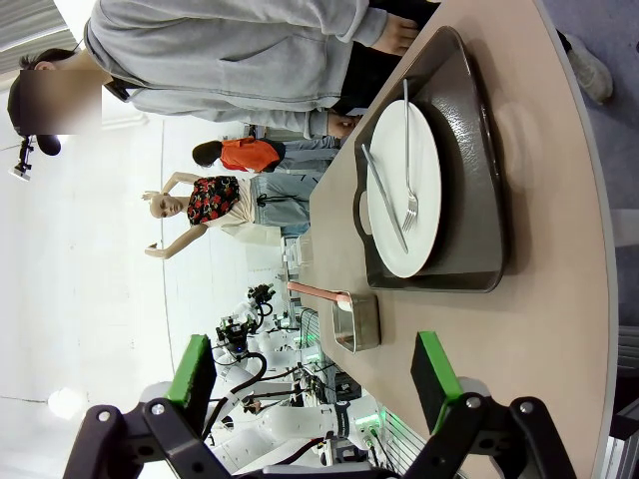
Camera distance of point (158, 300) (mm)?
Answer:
4034 millimeters
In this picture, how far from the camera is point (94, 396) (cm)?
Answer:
360.5 centimeters
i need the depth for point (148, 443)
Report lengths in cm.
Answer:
9.3 centimeters
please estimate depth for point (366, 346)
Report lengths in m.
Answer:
0.684 meters
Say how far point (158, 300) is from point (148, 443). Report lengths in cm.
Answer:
441.8 centimeters
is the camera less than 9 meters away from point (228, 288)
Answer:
yes
